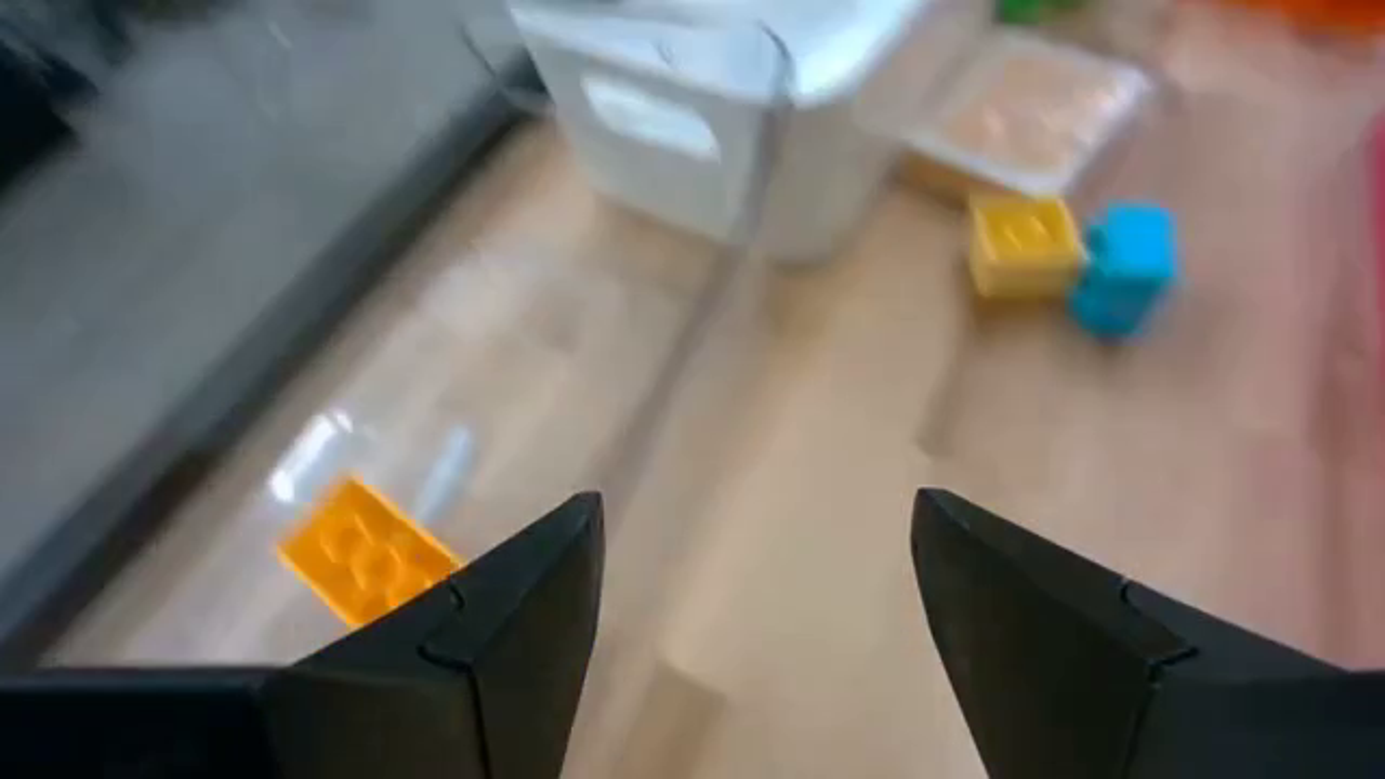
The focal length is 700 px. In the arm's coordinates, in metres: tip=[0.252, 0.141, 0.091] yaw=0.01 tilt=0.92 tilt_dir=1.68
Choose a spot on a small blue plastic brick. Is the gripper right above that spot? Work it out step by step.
Small blue plastic brick: pixel (1132, 241)
Going straight down, the gripper lands at: (785, 667)
Gap right in the image ≈ 0.122 m
Gap up in the image ≈ 0.121 m
Image right, in the arm's axes = (cos(yaw), sin(yaw)) = (cos(0.01), sin(0.01)) = (1.000, 0.010)
Image up, in the arm's axes = (-sin(yaw), cos(yaw)) = (-0.010, 1.000)
Move = gap right * image right + gap up * image up = 0.122 * (1.000, 0.010) + 0.121 * (-0.010, 1.000) = (0.121, 0.122) m
New position = tip + move = (0.252, 0.141) + (0.121, 0.122) = (0.373, 0.263) m
Length of the move = sqrt(0.121^2 + 0.122^2) = 0.172 m
Lined up (within 0.02 m)? 0.172 >= 0.02, so no
